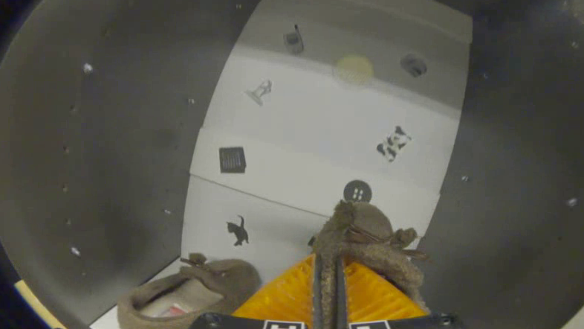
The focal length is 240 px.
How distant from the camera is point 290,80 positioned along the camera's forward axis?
0.309m

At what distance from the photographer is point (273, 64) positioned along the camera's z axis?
0.311 meters

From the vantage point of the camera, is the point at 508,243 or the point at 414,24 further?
the point at 414,24

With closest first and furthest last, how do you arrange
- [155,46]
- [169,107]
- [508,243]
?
[508,243] → [155,46] → [169,107]

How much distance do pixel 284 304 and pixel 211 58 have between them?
0.310m

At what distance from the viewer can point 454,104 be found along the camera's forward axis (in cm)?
28.3

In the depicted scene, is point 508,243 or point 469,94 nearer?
point 508,243

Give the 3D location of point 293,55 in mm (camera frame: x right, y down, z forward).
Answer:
(-3, -173, 308)

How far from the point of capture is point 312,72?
306mm

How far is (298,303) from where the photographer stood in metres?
0.090

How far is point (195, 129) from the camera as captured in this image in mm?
309

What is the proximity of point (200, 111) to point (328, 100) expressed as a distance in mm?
171

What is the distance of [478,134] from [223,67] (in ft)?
1.161

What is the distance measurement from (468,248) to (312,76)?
303 millimetres

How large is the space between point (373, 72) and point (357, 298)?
30.7 centimetres

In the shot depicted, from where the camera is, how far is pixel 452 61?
0.281 m

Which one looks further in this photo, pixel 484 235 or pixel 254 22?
pixel 254 22

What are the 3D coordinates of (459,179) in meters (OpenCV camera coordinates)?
(0.203, 0.021, 0.246)

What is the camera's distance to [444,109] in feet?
0.936

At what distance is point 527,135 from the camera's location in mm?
140

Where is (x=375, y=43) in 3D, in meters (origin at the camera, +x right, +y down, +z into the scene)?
(0.113, -0.201, 0.295)

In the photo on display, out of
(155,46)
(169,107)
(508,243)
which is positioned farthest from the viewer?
(169,107)

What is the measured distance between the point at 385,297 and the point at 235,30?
0.376 metres
